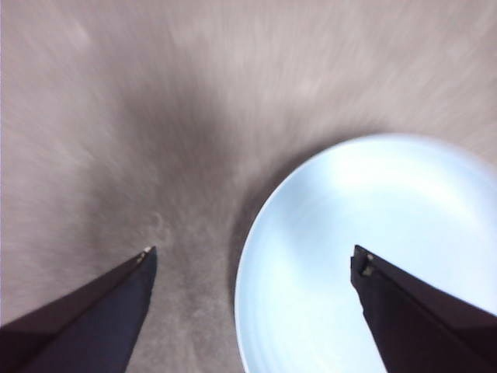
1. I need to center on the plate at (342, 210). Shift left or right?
Going by the photo, right.
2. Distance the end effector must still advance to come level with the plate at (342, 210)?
10.1 cm forward.
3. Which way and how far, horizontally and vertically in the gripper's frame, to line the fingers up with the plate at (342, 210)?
You'd move 5.9 cm right and 2.5 cm down.
